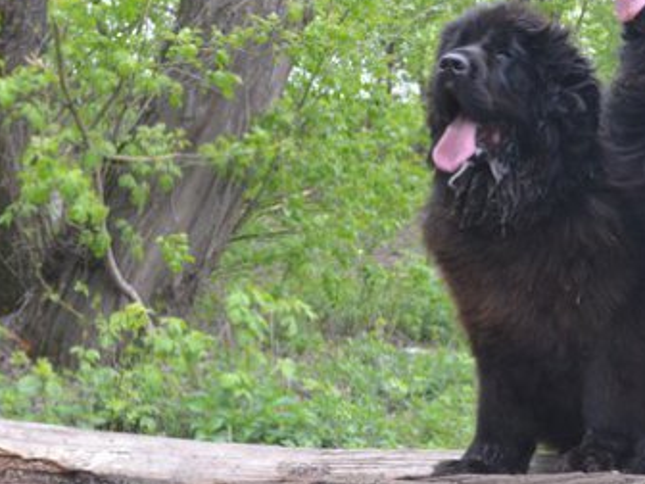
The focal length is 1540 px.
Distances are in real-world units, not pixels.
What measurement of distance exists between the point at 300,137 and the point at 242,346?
1295 mm

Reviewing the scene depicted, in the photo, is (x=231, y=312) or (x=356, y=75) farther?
(x=356, y=75)

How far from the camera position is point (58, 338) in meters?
9.41

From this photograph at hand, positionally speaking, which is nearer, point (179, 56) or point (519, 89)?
point (519, 89)

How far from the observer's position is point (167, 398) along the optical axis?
8.15 meters

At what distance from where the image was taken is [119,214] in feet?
29.9

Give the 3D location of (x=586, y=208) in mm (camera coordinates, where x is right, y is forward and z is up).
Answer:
(807, 4669, 101)

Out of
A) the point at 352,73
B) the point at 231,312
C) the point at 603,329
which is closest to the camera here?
the point at 603,329

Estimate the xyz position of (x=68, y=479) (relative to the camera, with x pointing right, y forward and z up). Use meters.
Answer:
(-0.83, 5.18, -0.77)

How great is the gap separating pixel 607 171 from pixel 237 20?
4.70 m

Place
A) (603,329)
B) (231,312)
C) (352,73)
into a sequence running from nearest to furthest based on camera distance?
(603,329) < (231,312) < (352,73)

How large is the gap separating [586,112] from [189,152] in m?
4.59

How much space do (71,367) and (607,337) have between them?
541 centimetres

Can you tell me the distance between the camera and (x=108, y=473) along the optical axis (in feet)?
17.0

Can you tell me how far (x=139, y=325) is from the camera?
25.3ft

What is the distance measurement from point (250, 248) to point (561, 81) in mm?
6091

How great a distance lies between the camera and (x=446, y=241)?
4.86 metres

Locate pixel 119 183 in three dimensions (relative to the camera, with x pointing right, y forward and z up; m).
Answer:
(-1.11, 8.58, 0.33)

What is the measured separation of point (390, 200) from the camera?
9.99 metres

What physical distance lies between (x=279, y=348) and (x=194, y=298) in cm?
202

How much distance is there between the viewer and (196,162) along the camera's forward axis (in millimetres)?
9024

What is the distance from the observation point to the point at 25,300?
9417 millimetres

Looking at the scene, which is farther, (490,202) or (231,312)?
(231,312)
